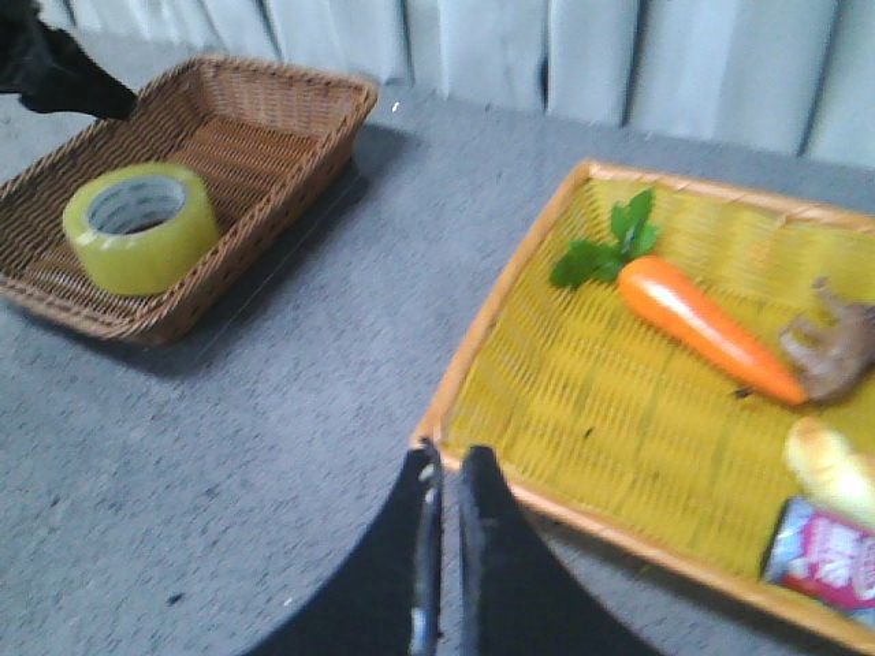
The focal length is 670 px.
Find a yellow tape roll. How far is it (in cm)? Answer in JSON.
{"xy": [146, 239], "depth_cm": 51.8}
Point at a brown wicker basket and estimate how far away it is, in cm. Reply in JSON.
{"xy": [265, 130], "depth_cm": 70.1}
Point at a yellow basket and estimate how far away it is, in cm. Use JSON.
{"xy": [621, 436], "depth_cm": 42.7}
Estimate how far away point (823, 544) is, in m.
0.33
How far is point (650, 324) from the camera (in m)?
0.49
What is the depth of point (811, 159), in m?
0.61
